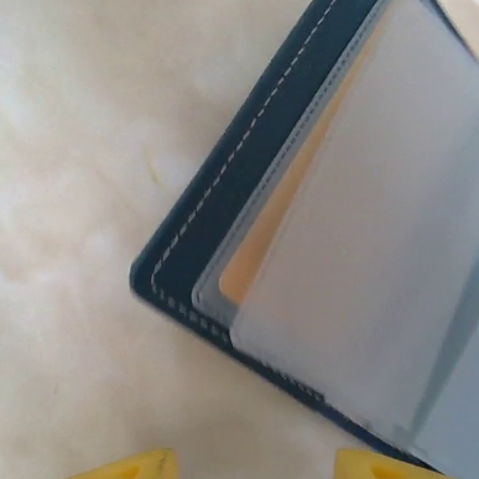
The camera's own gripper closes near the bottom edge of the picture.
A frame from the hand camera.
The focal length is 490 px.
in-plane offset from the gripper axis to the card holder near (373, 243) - right: 0.029 m; up: 0.031 m
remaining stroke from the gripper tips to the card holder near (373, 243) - 0.043 m
